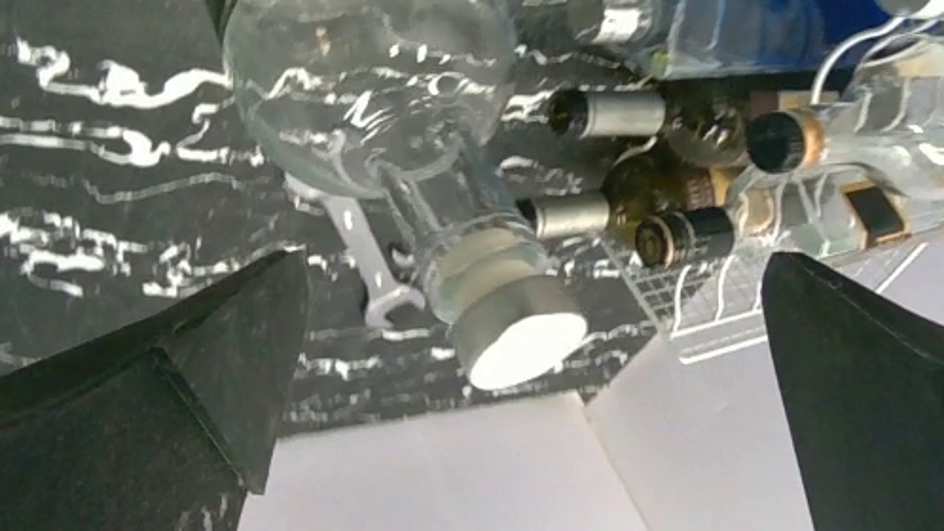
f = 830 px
Suppose the silver cap at (x=518, y=329) is dragged straight away from the bottle at (x=357, y=10). Which way does it move in the camera's view, left or right?
1: left 2: right
Answer:
2
Splitting the image down the middle, would the right piece hold more or less of the ribbed black cap at (x=776, y=137) than the left piece?
1: less 2: more
Answer:
2
Which direction, left or right from the camera's perspective, does the ribbed black cap at (x=776, y=137) travel if someone pushes it directly toward the bottle at (x=357, y=10)?
1: right 2: left
Answer:
2
With +z pointing forward from the camera, does the ribbed black cap at (x=776, y=137) have the lesser z coordinate compared with the silver cap at (x=518, y=329)?
1: no 2: yes
Answer:
1
After exchanging the positions of the ribbed black cap at (x=776, y=137) and the silver cap at (x=518, y=329), would the camera see the silver cap at (x=518, y=329) as the more distant of the two?
1: no 2: yes
Answer:
2
